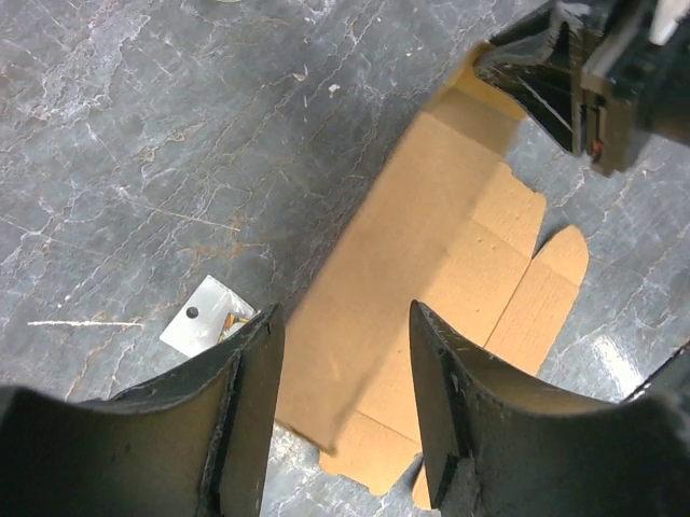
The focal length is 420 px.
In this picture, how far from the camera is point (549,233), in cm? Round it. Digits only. 34
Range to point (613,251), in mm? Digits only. 358
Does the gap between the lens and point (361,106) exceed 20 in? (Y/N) N
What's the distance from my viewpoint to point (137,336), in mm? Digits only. 279
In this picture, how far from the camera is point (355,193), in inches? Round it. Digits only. 12
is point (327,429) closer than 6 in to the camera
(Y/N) N
